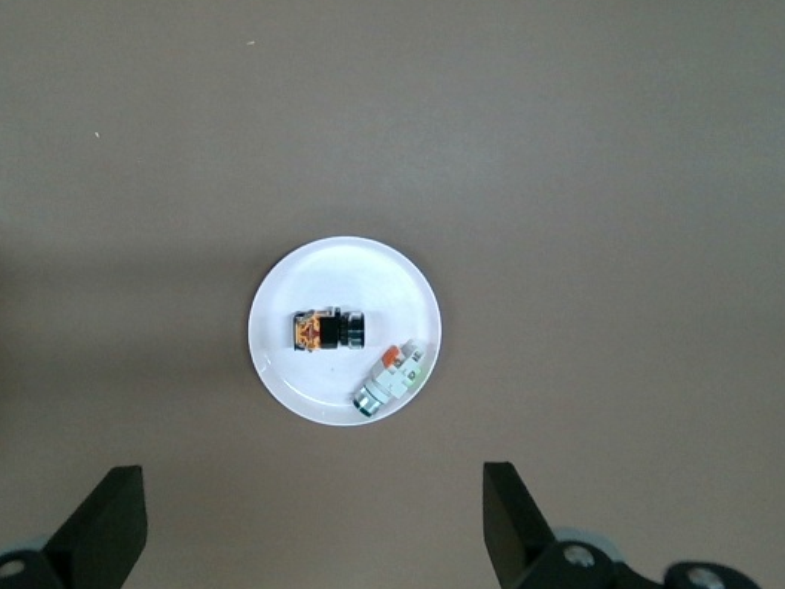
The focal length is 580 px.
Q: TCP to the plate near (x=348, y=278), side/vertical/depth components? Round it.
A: Right 1 centimeter / up 0 centimeters / forward 40 centimeters
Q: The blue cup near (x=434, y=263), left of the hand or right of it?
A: Not found
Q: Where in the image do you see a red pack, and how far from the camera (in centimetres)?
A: Not in the image
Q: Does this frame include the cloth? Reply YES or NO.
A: NO
